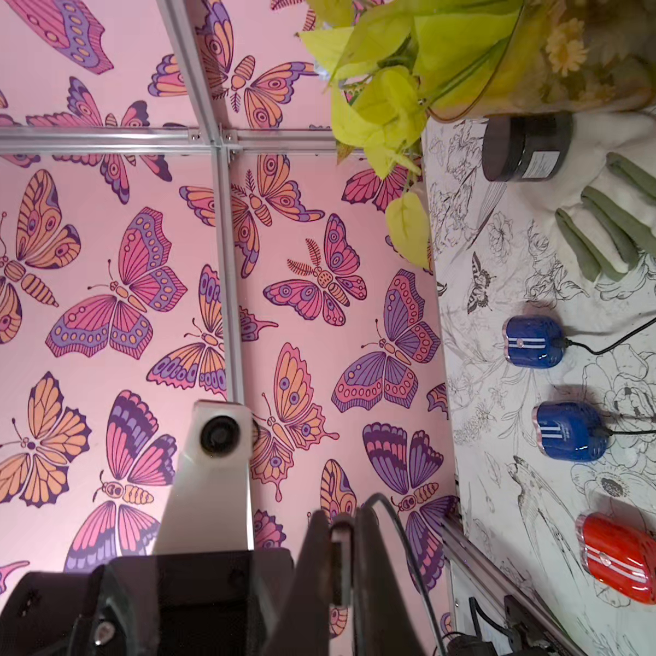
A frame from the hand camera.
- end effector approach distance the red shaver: 133 mm
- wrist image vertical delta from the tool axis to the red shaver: 219 mm down
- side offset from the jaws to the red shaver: 236 mm right
